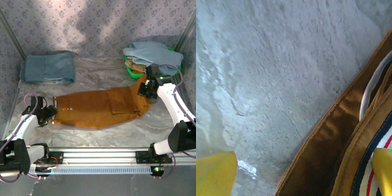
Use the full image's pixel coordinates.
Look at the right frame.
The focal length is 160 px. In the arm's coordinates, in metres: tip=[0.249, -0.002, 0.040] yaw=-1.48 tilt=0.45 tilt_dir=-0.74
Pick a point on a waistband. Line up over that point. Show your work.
Waistband: pixel (331, 138)
Spot straight below the gripper: (290, 140)
Error right in the image: about 0.031 m
Error up in the image: about -0.002 m
Image right, in the arm's axes = (cos(yaw), sin(yaw)) = (cos(-1.48), sin(-1.48)) = (0.091, -0.996)
Image up, in the arm's axes = (-sin(yaw), cos(yaw)) = (0.996, 0.091)
Move = error right * image right + error up * image up = 0.031 * (0.091, -0.996) + (-0.002) * (0.996, 0.091) = (0.001, -0.031) m
New position = tip + move = (0.249, -0.002) + (0.001, -0.031) = (0.250, -0.033) m
Length of the move = sqrt(0.001^2 + (-0.031)^2) = 0.031 m
Lined up before the move (within 0.02 m)? 0.031 >= 0.02, so no
